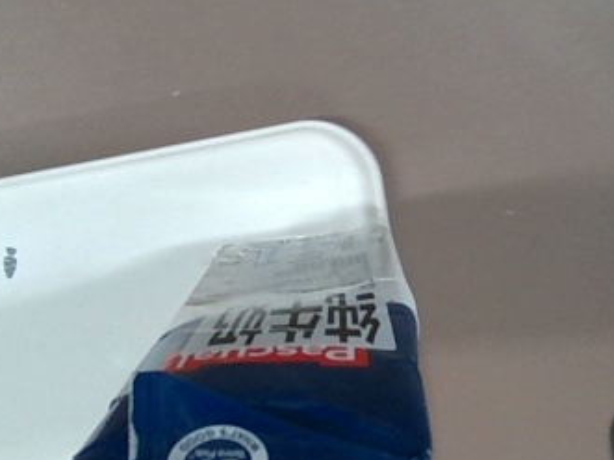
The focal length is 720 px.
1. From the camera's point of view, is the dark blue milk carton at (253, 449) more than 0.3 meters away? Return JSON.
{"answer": false}
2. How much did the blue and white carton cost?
Can't tell from the photo.
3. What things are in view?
A blue and white Pascual milk carton and a white tray-like object with rounded corners on a brownish-grey surface.
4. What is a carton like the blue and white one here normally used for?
Holding milk.
